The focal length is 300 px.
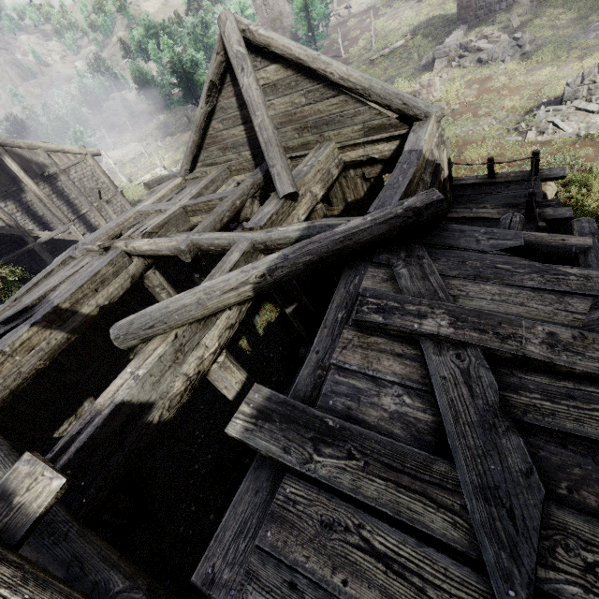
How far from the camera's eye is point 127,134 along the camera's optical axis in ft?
255

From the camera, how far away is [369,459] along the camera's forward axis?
2.24 metres

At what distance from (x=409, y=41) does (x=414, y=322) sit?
4141 cm

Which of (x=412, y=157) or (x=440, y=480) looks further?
(x=412, y=157)

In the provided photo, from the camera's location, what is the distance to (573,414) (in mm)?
2246

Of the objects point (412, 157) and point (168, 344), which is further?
point (412, 157)

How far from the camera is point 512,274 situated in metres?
3.31

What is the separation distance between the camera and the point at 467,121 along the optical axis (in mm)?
16531

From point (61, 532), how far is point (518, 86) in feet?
81.4

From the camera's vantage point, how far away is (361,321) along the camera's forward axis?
10.2 feet

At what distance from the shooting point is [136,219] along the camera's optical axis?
9562 mm

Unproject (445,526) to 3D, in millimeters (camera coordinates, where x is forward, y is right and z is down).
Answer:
(1923, 934, 1457)

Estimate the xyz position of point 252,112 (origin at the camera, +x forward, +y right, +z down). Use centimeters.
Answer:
(654, -103, -407)

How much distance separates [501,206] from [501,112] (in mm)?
11178

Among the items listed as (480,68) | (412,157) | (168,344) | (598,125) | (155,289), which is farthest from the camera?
(480,68)

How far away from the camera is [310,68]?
7.05 metres

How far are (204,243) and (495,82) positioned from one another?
2134cm

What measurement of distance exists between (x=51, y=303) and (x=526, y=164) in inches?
673

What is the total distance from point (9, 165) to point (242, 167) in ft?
54.8

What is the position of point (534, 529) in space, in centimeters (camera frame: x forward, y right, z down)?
(181, 142, 139)

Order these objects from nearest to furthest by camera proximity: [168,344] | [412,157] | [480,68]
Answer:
[168,344] < [412,157] < [480,68]

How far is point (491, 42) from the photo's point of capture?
63.2ft
